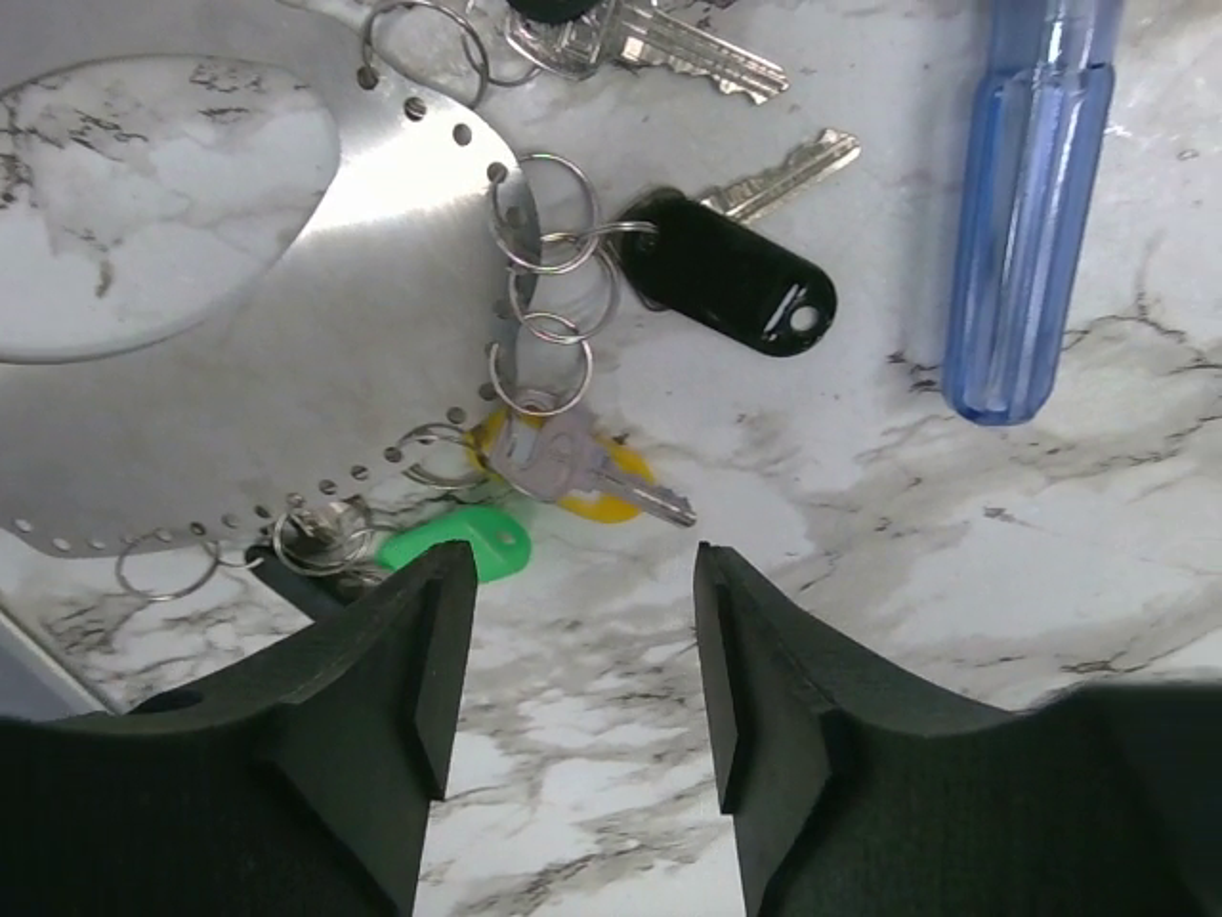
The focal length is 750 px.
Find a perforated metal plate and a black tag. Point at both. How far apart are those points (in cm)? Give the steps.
Perforated metal plate: at (188, 434), depth ≈ 18.2 cm
Black tag: at (707, 268), depth ≈ 15.6 cm
Gap in the image plane ≈ 12.8 cm
Depth gap = 18.2 - 15.6 = 2.6 cm
Straight-line distance = √(gap in the image plane² + depth gap²) = √(12.8² + 2.6²) = 13.1 cm
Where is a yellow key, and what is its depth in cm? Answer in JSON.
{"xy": [600, 507], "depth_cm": 19.0}
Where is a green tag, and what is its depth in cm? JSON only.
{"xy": [499, 539], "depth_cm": 18.7}
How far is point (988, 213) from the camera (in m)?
0.14
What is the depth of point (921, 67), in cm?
14.1
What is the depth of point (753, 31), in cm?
13.8
